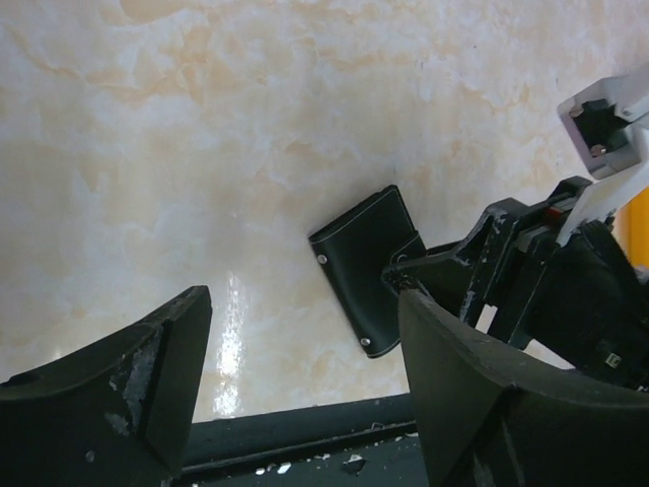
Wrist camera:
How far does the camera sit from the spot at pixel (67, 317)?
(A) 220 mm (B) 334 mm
(A)
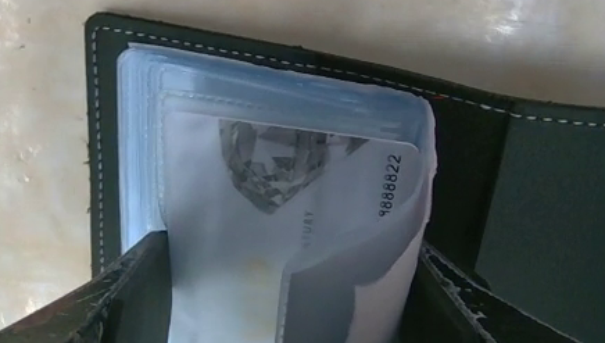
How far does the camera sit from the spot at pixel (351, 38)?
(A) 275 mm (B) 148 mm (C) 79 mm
(B)
